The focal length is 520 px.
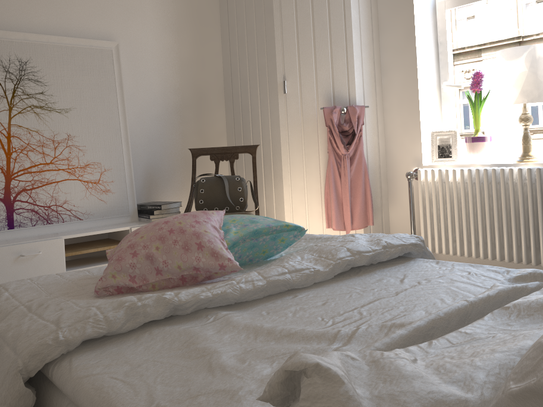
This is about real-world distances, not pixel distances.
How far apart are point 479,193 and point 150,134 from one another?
211 centimetres

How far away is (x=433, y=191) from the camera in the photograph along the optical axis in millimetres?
3221

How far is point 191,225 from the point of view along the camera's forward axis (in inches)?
56.1

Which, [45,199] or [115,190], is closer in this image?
[45,199]

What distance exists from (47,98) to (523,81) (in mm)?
2696

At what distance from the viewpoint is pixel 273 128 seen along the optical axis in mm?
3533

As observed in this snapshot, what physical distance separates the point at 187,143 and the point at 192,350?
2871 mm

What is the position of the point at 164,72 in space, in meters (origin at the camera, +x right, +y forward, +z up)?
(-0.75, 3.57, 0.91)

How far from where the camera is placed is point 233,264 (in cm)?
134

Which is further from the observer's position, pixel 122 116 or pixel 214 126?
pixel 214 126

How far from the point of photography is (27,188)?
2918mm

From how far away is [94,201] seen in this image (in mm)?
3161

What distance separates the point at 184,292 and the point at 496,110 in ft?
9.08

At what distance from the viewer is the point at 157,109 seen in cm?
356

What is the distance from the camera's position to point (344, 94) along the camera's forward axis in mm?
3434

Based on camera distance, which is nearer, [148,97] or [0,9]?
[0,9]

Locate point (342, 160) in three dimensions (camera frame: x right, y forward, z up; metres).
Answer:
(0.47, 3.42, 0.28)

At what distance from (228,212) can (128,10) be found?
1.52 m

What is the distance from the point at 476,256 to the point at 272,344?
2395 mm

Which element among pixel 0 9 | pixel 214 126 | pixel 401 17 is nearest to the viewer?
pixel 0 9

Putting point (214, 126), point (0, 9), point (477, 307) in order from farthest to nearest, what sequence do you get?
point (214, 126)
point (0, 9)
point (477, 307)

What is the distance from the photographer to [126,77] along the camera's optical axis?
11.1 ft

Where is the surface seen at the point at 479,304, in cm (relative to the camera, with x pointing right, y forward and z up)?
(40, 103, -19)
